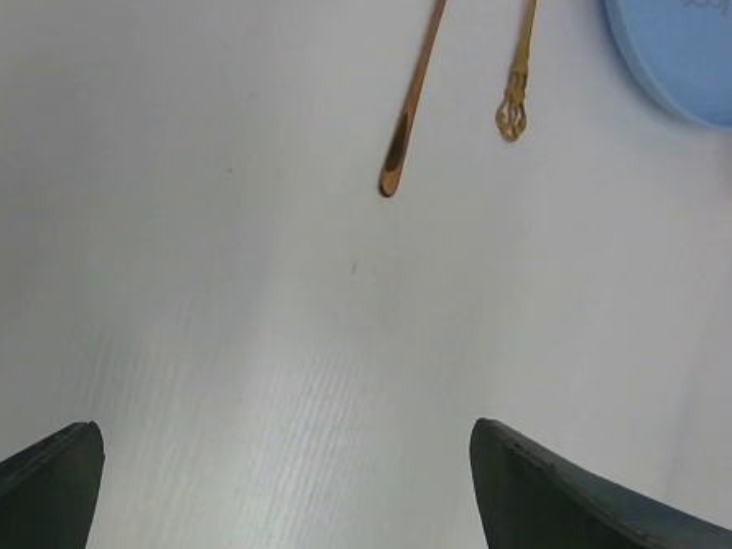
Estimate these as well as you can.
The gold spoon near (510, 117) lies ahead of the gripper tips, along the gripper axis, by 10.7 inches.
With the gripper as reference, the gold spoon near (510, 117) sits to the right.
